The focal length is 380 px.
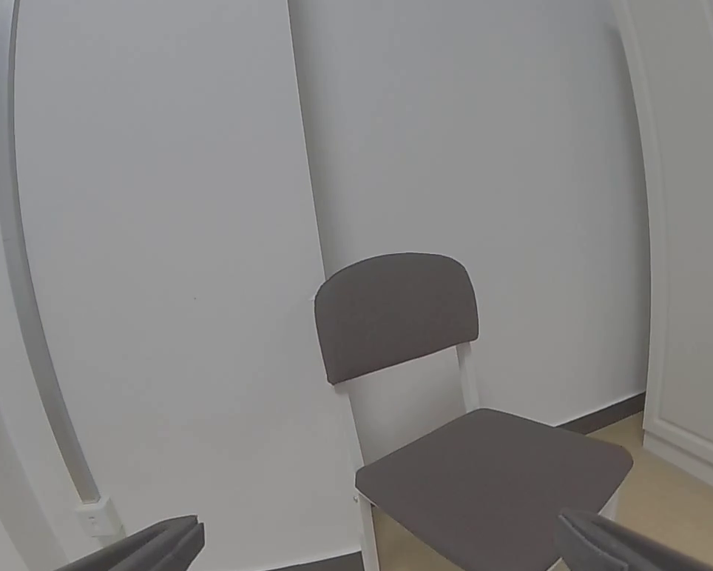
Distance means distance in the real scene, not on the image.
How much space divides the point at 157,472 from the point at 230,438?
19.6cm

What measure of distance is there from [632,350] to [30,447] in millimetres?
1988

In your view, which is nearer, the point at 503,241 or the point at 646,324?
the point at 503,241

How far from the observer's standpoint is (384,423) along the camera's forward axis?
111.7 centimetres

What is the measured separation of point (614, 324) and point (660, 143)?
0.689 m

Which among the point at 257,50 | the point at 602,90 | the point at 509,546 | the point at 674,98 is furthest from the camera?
the point at 602,90

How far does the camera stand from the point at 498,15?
1.108 meters

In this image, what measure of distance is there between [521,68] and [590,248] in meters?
0.664

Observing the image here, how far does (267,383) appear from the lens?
0.770m

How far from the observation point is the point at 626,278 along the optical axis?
1284 mm

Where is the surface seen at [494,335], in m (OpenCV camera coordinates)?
(0.446, 0.155, 1.185)

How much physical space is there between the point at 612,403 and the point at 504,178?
1014 mm

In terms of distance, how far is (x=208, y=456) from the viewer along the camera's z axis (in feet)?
2.477

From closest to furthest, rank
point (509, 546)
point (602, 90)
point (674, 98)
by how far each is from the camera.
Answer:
point (509, 546) → point (674, 98) → point (602, 90)

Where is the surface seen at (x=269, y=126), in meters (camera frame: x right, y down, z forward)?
(-0.173, -0.320, 0.739)

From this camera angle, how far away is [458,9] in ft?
3.538

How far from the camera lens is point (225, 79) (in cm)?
71.5

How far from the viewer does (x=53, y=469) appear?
66.0 centimetres

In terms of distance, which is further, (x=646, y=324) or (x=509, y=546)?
(x=646, y=324)

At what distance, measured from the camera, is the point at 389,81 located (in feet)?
3.470

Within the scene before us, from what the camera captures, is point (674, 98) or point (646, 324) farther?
point (646, 324)

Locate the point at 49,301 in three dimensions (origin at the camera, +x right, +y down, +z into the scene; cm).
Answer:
(-64.3, 1.7, 67.4)

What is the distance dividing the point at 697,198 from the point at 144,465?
158.6cm
